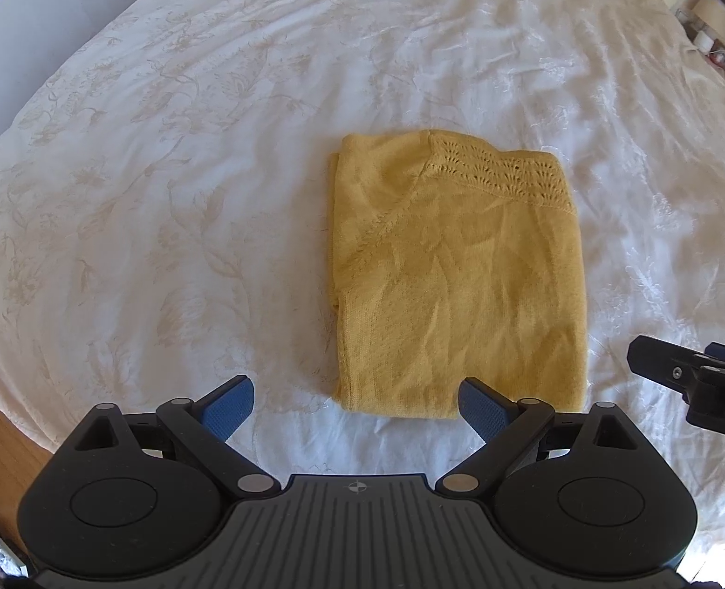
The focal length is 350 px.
<question>Say which is more distant from the camera: the point at (416, 482) or the bed @ (174, 176).</question>
<answer>The bed @ (174, 176).</answer>
<question>Estimate the camera's range to the point at (229, 39). Measure in mm.</question>
<answer>About 354 millimetres.</answer>
<question>If you measured from the camera, would the point at (351, 174) or the point at (547, 287) be closer?</question>
<answer>The point at (547, 287).</answer>
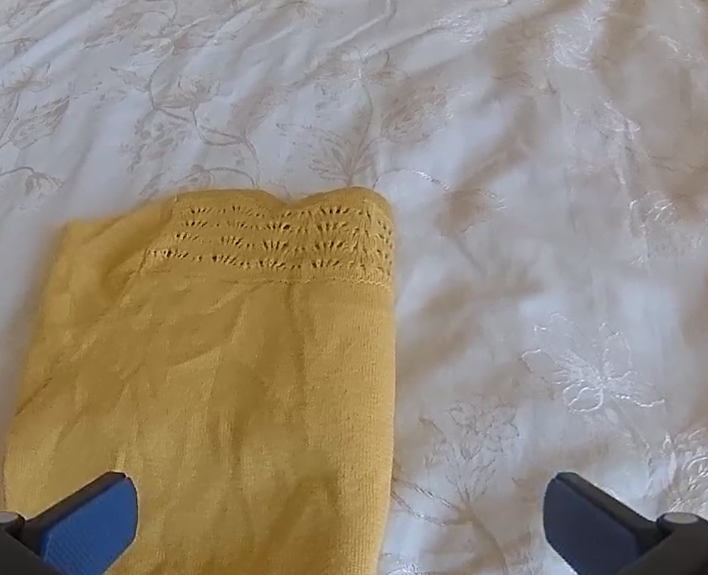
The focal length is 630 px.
<question>Say which is more distant from the camera: the white floral bedspread @ (589, 119) or the point at (282, 411).</question>
<answer>The white floral bedspread @ (589, 119).</answer>
<question>Estimate the camera's range to the point at (598, 332). Measure in mm.</question>
<answer>About 301 millimetres.</answer>
<question>If you measured from the camera, would the point at (5, 23) or the point at (542, 356) be closer?</question>
<answer>The point at (542, 356).</answer>
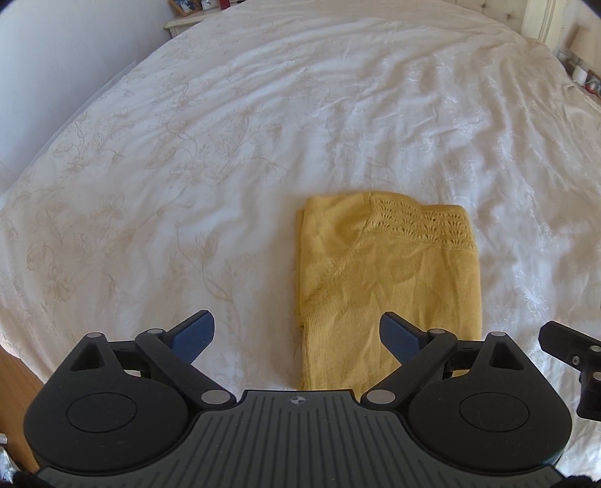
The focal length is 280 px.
<question>Say which is more distant from the camera: the point at (262, 377) or the white floral bedspread @ (225, 150).</question>
<answer>The white floral bedspread @ (225, 150).</answer>
<question>Estimate the camera's range to the point at (352, 300). Measure in mm.</question>
<answer>About 258 millimetres.</answer>
<question>If you measured from the camera, would the point at (111, 396) or the point at (174, 279) be closer?</question>
<answer>The point at (111, 396).</answer>
